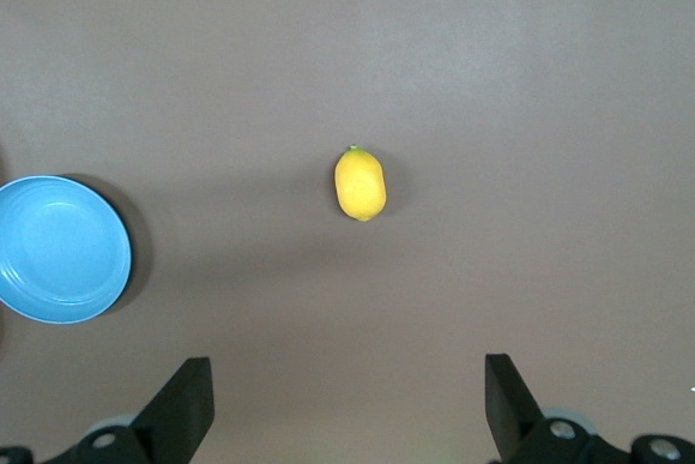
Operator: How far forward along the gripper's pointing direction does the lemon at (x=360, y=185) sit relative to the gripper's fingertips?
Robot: 38.1 cm
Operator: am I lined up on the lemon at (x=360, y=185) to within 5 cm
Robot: yes
